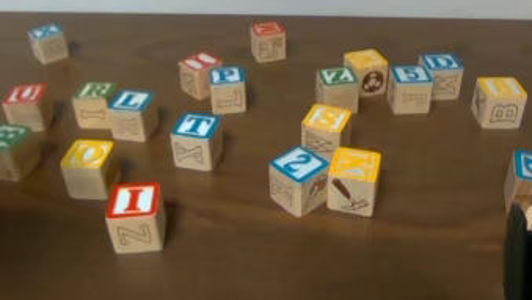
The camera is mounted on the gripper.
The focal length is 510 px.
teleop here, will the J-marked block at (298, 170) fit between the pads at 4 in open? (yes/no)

yes

